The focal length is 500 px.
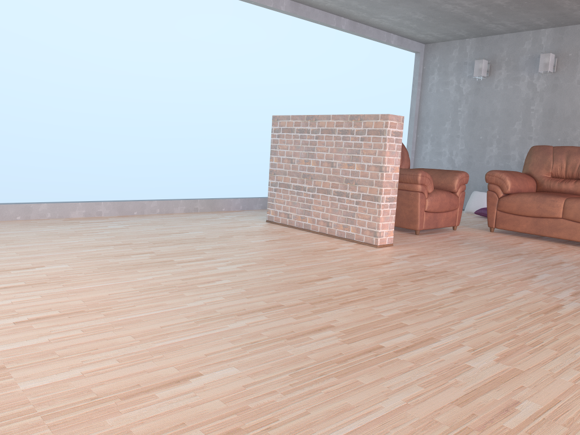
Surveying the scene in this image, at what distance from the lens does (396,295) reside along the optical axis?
2.70 meters

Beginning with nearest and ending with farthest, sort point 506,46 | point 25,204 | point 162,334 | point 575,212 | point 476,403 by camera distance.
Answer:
1. point 476,403
2. point 162,334
3. point 25,204
4. point 575,212
5. point 506,46

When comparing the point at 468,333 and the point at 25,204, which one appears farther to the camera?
the point at 25,204

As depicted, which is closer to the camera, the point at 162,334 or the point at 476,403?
the point at 476,403

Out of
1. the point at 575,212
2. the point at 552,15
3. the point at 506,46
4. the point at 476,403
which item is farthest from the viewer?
the point at 506,46

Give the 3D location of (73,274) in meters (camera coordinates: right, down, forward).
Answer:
(-1.16, 0.31, 2.71)

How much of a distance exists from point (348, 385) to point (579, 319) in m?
1.50

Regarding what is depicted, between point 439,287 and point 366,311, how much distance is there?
0.74m

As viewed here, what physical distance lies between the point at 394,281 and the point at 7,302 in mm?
2020

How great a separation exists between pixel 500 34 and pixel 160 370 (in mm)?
6889

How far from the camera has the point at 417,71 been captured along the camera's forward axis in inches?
307

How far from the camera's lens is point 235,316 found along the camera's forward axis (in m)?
2.20

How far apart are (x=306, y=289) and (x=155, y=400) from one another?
1343 mm

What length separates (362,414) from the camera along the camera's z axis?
144cm

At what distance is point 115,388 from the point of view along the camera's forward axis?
151 centimetres

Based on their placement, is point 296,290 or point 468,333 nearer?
point 468,333

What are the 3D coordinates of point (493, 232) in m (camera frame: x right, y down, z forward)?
(2.15, 0.16, 5.32)

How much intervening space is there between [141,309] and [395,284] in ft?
4.76

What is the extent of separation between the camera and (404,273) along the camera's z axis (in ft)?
10.5

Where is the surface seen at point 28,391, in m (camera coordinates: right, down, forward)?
(-0.76, 0.50, 1.46)

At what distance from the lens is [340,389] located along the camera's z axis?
5.21ft

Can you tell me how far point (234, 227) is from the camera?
15.1ft

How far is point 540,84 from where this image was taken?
6527 mm
